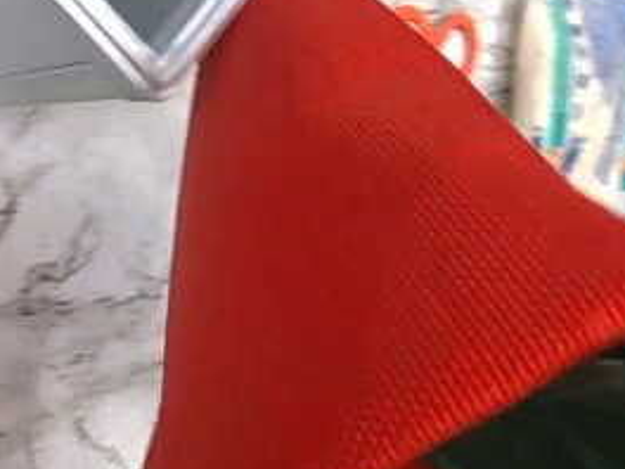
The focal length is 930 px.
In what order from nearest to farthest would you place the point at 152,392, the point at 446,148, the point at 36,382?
1. the point at 446,148
2. the point at 36,382
3. the point at 152,392

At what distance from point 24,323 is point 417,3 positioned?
17.9 cm

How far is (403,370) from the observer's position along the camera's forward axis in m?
0.10

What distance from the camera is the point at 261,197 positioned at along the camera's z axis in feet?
0.42

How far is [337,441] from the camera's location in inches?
3.73

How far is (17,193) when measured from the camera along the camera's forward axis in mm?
262

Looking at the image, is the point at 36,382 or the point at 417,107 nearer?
the point at 417,107

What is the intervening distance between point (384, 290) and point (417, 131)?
2.6cm

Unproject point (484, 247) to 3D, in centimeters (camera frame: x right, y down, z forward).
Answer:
(1.8, 0.2, 10.5)

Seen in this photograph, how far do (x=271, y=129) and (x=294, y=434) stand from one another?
0.05 meters

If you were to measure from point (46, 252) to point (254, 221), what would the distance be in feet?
0.53

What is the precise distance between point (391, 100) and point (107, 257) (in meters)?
0.17

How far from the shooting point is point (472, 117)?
0.412 feet

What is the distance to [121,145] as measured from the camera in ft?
0.92

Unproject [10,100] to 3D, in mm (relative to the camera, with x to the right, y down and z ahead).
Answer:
(-67, -30, 207)

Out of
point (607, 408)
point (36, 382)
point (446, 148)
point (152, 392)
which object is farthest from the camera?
point (152, 392)

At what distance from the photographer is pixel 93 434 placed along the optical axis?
0.28m

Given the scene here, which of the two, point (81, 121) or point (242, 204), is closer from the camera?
point (242, 204)

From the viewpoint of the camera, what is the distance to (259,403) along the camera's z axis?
0.339ft

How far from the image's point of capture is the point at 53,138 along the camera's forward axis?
0.878 feet

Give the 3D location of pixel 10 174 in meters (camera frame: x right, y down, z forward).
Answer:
(-0.085, -0.017, 0.261)

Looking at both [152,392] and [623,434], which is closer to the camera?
[623,434]

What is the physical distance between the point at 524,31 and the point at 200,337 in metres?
0.28
